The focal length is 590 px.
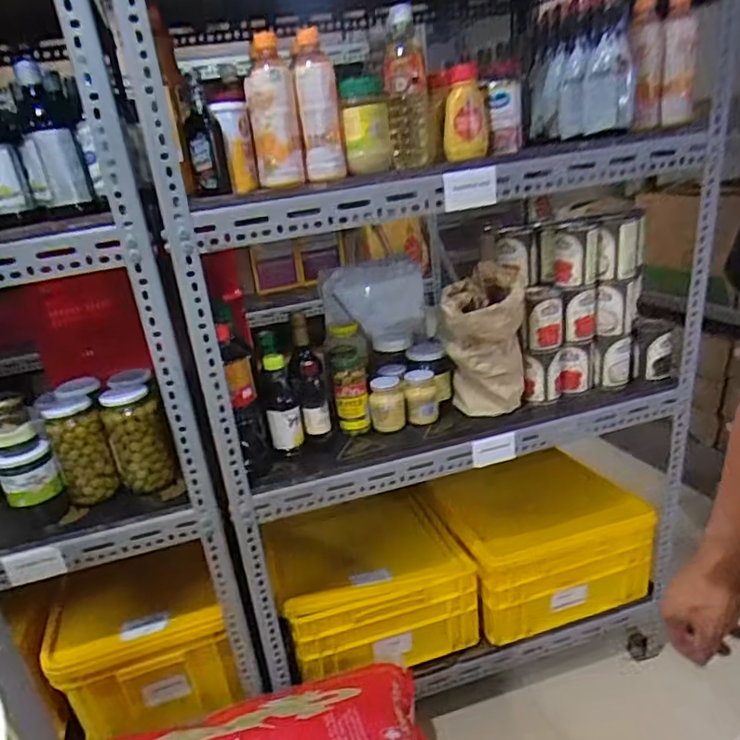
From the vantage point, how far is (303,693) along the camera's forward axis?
3.493ft

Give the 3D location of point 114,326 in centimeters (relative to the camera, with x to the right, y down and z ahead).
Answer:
(-70.9, -11.4, 161.7)

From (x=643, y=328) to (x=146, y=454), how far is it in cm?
99.9

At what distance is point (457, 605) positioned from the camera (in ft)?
4.116

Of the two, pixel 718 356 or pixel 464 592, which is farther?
pixel 718 356

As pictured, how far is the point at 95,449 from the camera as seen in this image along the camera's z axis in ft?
3.233

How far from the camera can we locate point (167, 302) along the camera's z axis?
0.864 meters

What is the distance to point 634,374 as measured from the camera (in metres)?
1.241

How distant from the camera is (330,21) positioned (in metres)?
1.453

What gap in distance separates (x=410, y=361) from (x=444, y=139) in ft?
1.393

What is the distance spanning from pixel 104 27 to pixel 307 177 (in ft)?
2.160

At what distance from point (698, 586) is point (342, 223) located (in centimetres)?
67.0

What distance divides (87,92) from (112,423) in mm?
493

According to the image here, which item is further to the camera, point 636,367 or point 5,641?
point 636,367

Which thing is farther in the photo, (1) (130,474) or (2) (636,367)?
(2) (636,367)

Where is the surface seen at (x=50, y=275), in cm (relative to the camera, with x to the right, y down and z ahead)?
(-44.5, -12.7, 81.4)

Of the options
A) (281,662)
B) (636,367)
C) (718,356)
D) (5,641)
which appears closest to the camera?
(5,641)

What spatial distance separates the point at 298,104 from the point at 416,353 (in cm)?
52.9

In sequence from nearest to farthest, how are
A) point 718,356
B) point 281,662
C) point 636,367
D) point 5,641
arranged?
point 5,641
point 281,662
point 636,367
point 718,356

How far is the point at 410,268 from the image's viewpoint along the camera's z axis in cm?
136.9

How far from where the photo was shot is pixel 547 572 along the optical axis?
126.3 centimetres

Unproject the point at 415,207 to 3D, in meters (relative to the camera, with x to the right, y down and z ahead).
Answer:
(0.067, -0.244, 0.946)

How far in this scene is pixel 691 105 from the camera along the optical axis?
3.525ft
